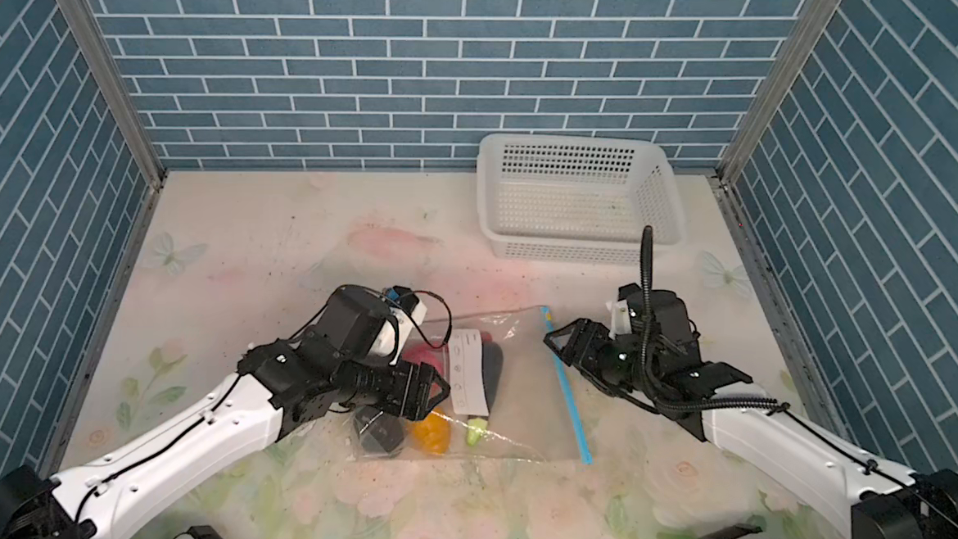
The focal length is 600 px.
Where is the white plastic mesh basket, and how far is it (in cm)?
(562, 198), 118.9 cm
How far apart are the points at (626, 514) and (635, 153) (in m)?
0.637
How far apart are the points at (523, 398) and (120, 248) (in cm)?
80.0
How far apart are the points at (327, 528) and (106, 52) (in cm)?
85.1
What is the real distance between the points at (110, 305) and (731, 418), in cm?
99.8
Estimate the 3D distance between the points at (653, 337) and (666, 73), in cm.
60.3
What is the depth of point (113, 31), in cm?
101.9
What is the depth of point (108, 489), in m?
0.441
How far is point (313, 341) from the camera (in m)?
0.626
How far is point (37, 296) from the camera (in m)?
0.893
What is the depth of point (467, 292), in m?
1.057
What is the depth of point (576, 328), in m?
0.810
